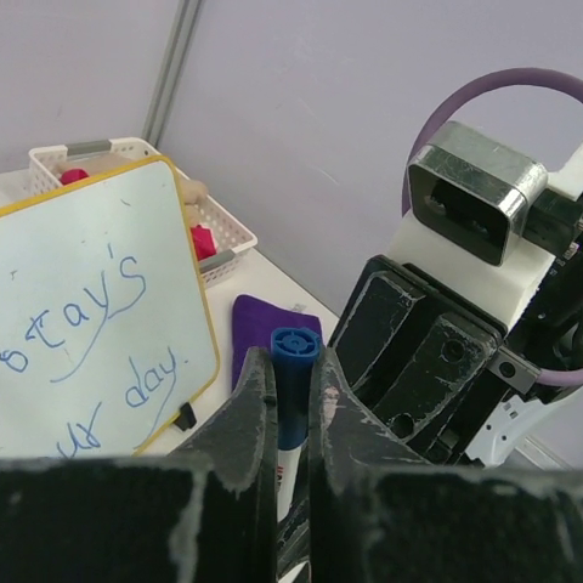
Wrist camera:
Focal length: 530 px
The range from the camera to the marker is 13 cm.
